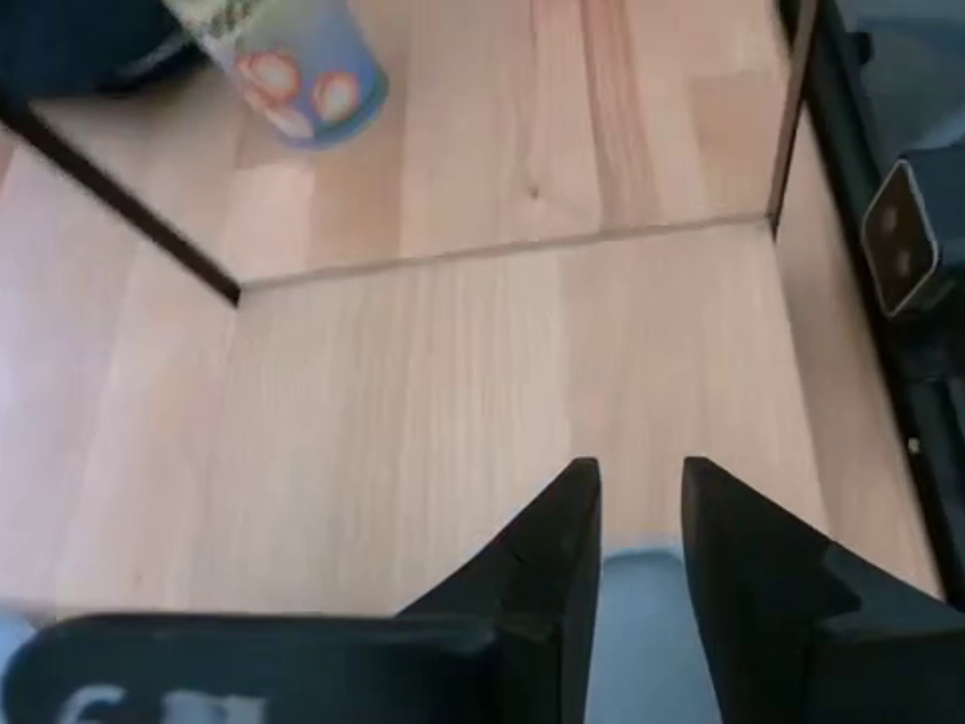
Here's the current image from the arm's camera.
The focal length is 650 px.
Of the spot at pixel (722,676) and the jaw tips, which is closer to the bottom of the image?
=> the spot at pixel (722,676)
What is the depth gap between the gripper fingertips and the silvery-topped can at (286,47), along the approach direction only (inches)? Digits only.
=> 8.3
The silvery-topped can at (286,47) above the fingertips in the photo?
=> yes
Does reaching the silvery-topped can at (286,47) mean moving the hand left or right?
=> left
